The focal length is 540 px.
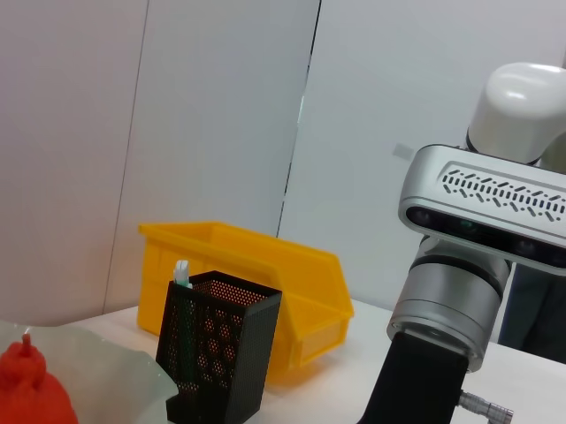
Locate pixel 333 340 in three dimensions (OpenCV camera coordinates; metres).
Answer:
(0.062, 0.138, 0.590)

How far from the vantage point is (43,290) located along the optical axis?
575 mm

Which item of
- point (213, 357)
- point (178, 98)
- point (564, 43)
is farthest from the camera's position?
point (564, 43)

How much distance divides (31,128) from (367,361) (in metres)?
0.449

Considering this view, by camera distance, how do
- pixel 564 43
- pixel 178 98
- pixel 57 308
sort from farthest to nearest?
pixel 564 43 → pixel 178 98 → pixel 57 308

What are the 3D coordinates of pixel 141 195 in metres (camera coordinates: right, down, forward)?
(-0.168, -0.023, 0.668)

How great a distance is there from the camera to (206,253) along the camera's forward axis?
0.551m

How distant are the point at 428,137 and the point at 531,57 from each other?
185 millimetres

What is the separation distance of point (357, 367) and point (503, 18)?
1.876 ft

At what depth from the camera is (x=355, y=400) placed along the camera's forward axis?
536 mm

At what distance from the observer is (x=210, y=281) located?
0.492 m

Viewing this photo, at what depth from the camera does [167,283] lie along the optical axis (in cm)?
58.6

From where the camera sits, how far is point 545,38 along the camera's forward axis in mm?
803

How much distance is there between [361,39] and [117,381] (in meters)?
0.712

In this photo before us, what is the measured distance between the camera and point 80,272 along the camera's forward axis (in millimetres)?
613

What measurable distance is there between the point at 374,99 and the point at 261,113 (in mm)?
199

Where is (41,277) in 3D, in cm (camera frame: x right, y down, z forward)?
(-24.6, 6.7, 56.8)

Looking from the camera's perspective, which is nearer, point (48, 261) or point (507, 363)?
point (48, 261)

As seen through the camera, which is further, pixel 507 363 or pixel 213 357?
pixel 507 363

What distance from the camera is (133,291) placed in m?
0.697

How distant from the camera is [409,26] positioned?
883 mm

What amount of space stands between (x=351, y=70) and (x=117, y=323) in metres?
0.575
